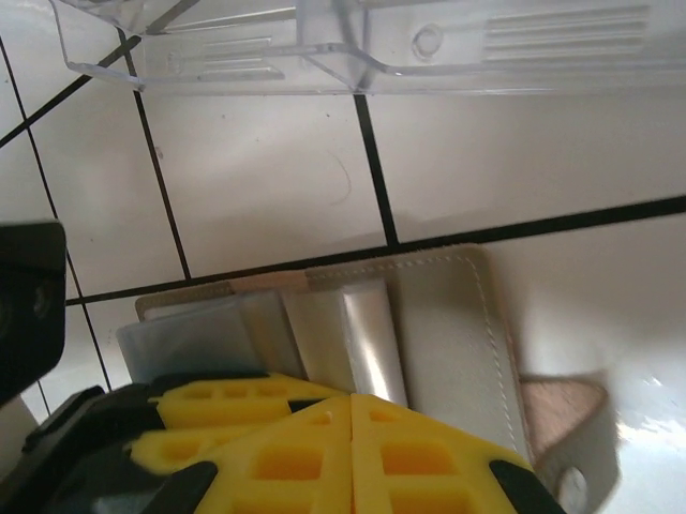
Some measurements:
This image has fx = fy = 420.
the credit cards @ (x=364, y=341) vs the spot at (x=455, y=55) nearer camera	spot at (x=455, y=55)
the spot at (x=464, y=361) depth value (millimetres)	123
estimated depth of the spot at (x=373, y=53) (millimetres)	115
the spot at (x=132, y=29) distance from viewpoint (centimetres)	16
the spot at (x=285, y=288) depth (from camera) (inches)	6
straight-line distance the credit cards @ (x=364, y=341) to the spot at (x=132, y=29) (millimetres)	151
